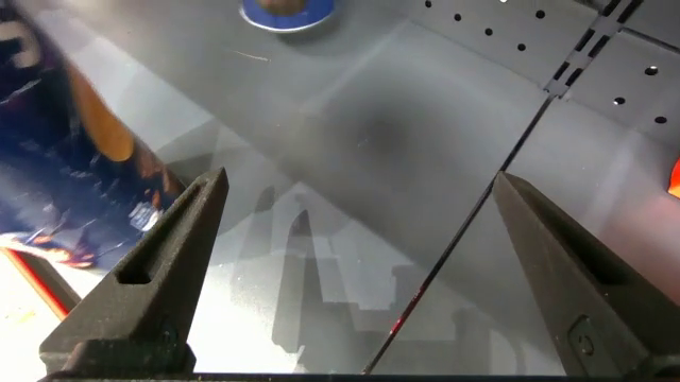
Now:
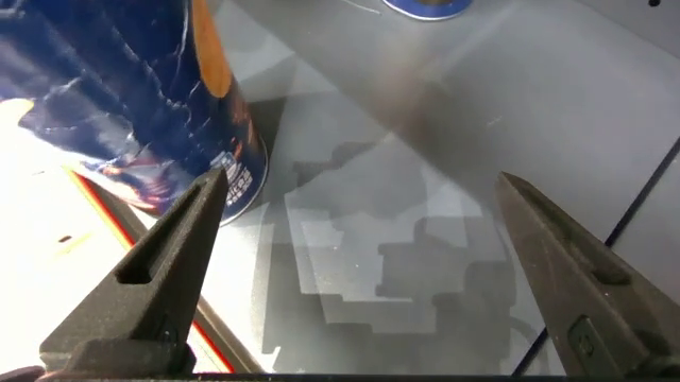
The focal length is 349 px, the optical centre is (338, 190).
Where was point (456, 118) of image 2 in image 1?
[335, 143]
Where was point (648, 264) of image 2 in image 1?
[501, 250]
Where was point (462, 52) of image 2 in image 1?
[342, 86]
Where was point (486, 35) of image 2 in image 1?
[362, 70]
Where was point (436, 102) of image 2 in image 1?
[318, 131]
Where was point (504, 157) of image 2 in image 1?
[377, 172]
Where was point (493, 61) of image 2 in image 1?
[368, 91]
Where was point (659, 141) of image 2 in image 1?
[510, 145]
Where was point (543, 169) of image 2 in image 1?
[411, 179]
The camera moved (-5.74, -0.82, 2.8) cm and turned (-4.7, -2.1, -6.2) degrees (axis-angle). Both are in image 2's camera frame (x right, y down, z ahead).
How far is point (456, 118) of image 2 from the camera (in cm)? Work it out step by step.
Same point in image 1: (335, 143)
Lens distortion: small
With the camera's turn undone = (335, 143) rotated by (4.7, 2.1, 6.2) degrees = (355, 114)
Shift in x = 355 - 456 = -101 px
Pixels from centre = 355 - 338 = 17 px
Depth = (focal length · move right - pixels from centre · move ahead) / shift = (349 · (-5.74) - 17 · 2.8) / (-101) = (-2003.26 - 47.6) / (-101) = -2050.86 / (-101) = 20.3 cm
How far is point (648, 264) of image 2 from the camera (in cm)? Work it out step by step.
Same point in image 1: (501, 250)
Lens distortion: small
With the camera's turn undone = (501, 250) rotated by (4.7, 2.1, 6.2) degrees = (509, 240)
Shift in x = 509 - 648 = -139 px
Pixels from centre = 509 - 338 = 171 px
Depth = (focal length · move right - pixels from centre · move ahead) / shift = (349 · (-5.74) - 171 · 2.8) / (-139) = (-2003.26 - 478.8) / (-139) = -2482.06 / (-139) = 17.9 cm
